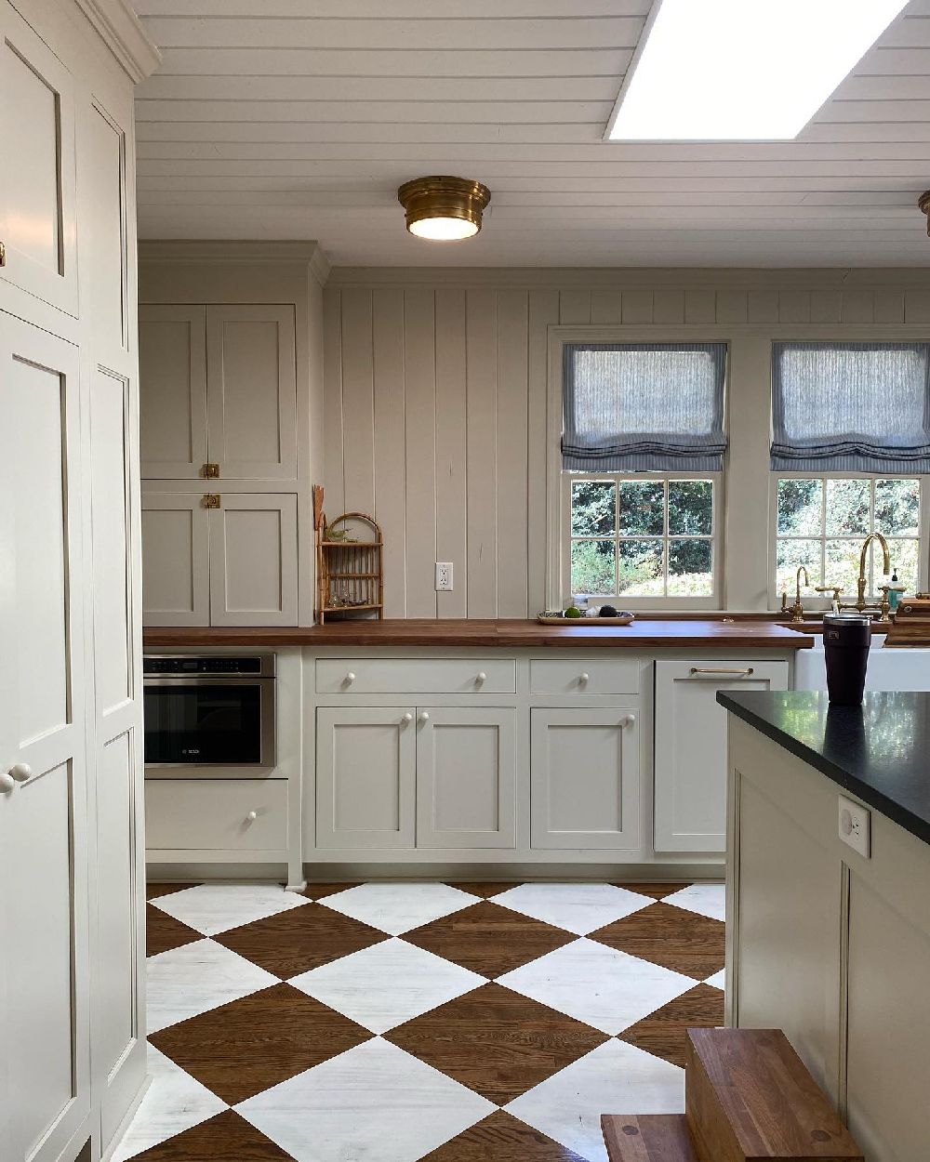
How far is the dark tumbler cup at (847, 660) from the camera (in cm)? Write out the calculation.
Edge pixels: (847, 612), (847, 708)
Actual size ≈ 21.1 cm
Size in the image = 708 − 612 = 96 px
Focal length ≈ 930 px
Distance from the camera = focal length × actual size / size in the image = 930 × 21.1 / 96 = 204.4 cm
